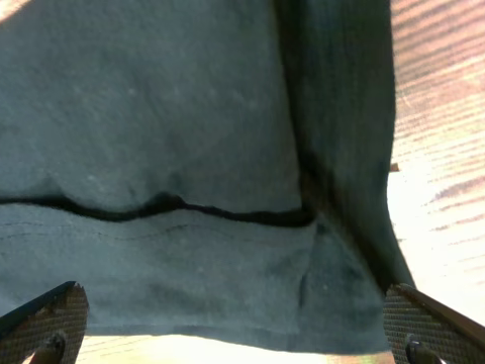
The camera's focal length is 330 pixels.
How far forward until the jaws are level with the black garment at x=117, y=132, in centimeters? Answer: Looks like 5.8 cm.
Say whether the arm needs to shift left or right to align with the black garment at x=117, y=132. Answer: Left, judging by the image.
